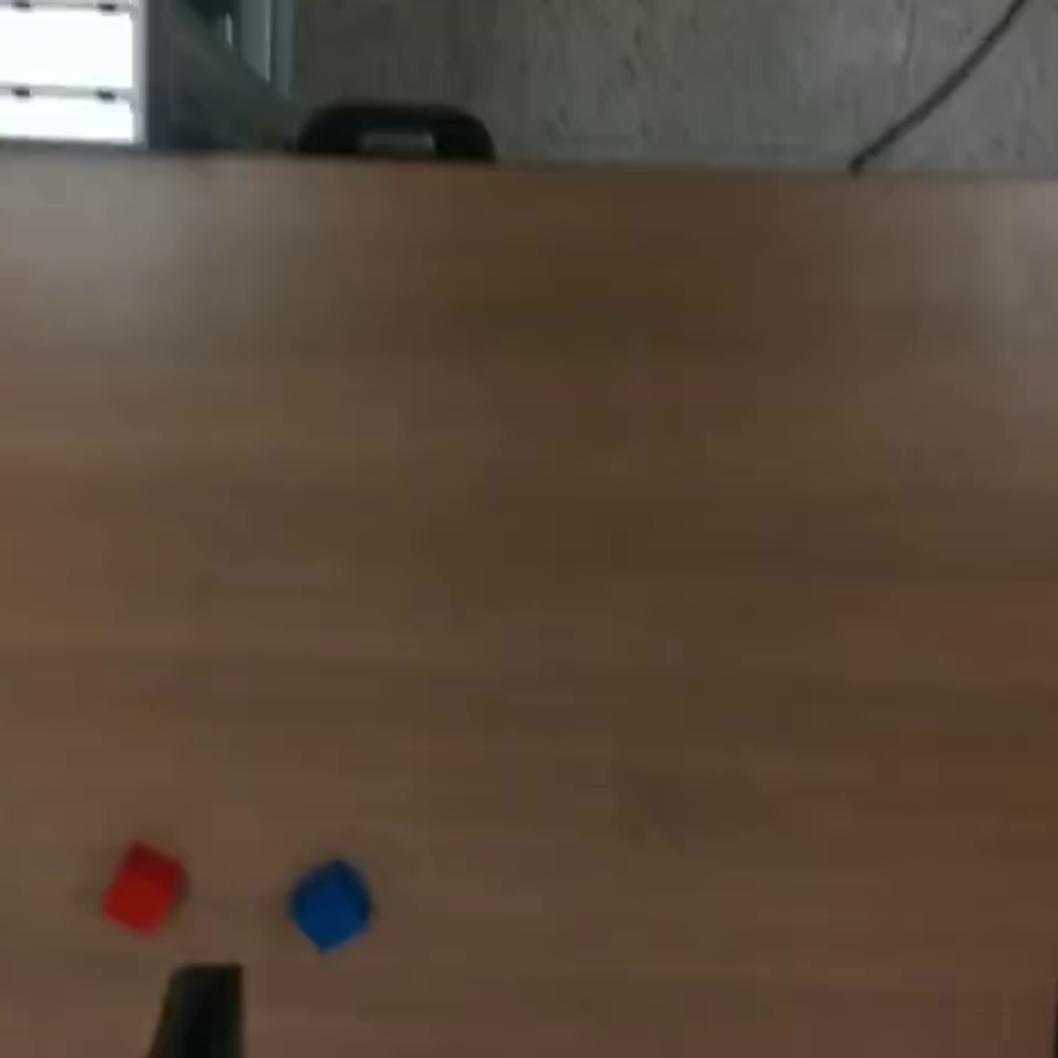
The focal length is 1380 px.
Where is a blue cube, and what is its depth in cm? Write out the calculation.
Pixel: (328, 900)
Endpoints: (311, 872), (354, 937)
Size in pixels = √((354 − 311)² + (937 − 872)²) = 78 px
Real size ≈ 3.2 cm
Distance = focal length × real size ÷ size in pixels = 1380 × 3.2 ÷ 78 = 56.6 cm
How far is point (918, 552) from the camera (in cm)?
57.4
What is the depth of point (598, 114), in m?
1.221
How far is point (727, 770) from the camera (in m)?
0.598
